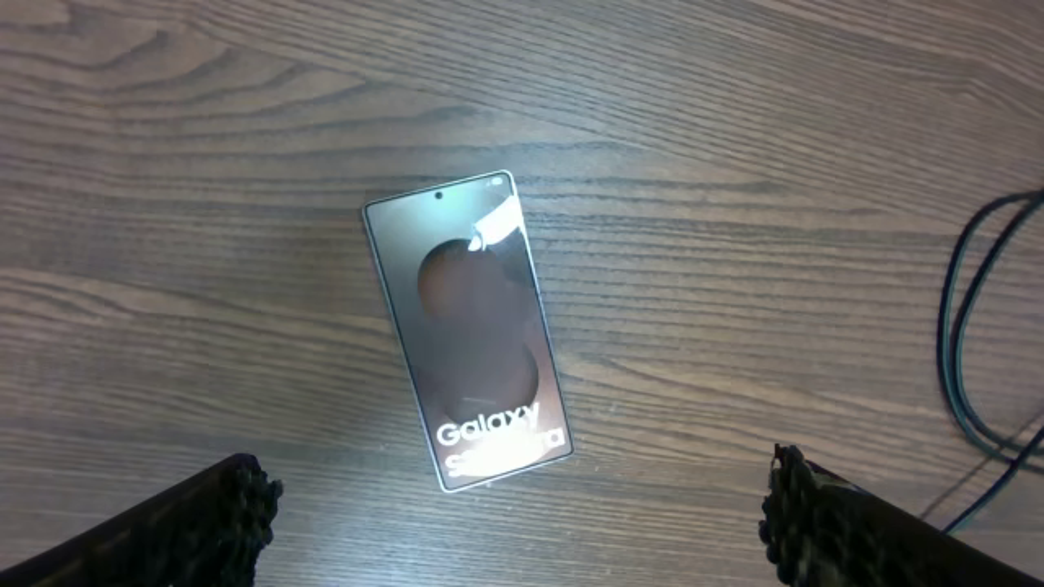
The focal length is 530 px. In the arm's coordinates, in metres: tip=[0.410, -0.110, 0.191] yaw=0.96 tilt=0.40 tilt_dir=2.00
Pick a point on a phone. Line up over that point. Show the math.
Phone: at (447, 229)
Going straight down, the gripper lands at: (447, 316)
Gap right in the picture: about 0.001 m
Gap up in the picture: about 0.046 m
Picture right, in the arm's axes = (cos(yaw), sin(yaw)) = (cos(0.96), sin(0.96)) = (0.574, 0.819)
Picture up, in the arm's axes = (-sin(yaw), cos(yaw)) = (-0.819, 0.574)
Move = gap right * picture right + gap up * picture up = 0.001 * (0.574, 0.819) + 0.046 * (-0.819, 0.574) = (-0.037, 0.027) m
Target = tip + move = (0.410, -0.110) + (-0.037, 0.027) = (0.373, -0.083) m
Distance to move = sqrt((-0.037)^2 + 0.027^2) = 0.046 m
Already lined up (within 0.02 m)? 0.046 >= 0.02, so no
